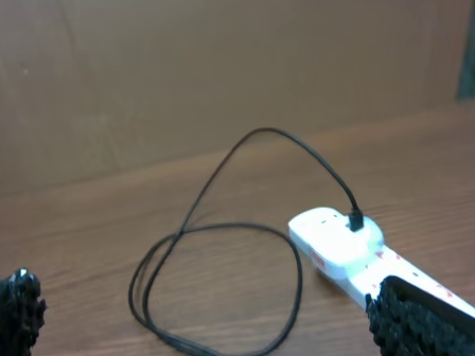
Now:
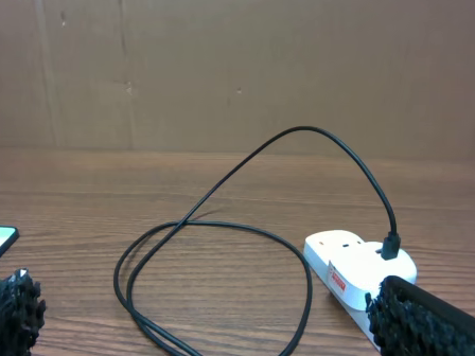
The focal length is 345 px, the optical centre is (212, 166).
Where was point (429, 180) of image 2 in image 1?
[396, 135]
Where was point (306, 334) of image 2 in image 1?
[302, 309]
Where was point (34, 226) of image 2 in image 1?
[49, 268]
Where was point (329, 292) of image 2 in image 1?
[315, 267]
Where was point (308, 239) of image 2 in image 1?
[290, 223]
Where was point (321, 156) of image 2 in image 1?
[295, 134]
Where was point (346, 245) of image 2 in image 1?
[323, 221]
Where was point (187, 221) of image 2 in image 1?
[183, 231]
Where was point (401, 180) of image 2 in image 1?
[370, 141]
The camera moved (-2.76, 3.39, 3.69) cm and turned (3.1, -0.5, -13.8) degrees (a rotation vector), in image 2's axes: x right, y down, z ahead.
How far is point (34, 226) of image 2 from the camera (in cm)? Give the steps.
Match in image 1: (49, 268)
Lens distortion: small
Corrected for the turn = (49, 268) rotated by (-3.1, 0.5, 13.8) degrees = (28, 246)
Disparity in y = 246 − 226 = 20 px
Pixels from centre = 246 − 166 = 80 px
Depth = (focal length × move down − pixels from centre × move ahead) ÷ disparity = (345 × 3.39 − 80 × 3.69) ÷ 20 = (1169.55 − 295.2) ÷ 20 = 874.35 ÷ 20 = 43.7 cm
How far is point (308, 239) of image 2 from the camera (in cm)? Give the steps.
Match in image 1: (290, 223)
Lens distortion: small
Corrected for the turn = (290, 223) rotated by (-3.1, 0.5, 13.8) degrees = (276, 260)
Disparity in x = 276 − 308 = -32 px
Pixels from centre = 276 − 212 = 64 px
Depth = (focal length × move right − pixels from centre × move ahead) ÷ disparity = (345 × (-2.76) − 64 × 3.69) ÷ (-32) = (-952.2 − 236.16) ÷ (-32) = -1188.36 ÷ (-32) = 37.1 cm
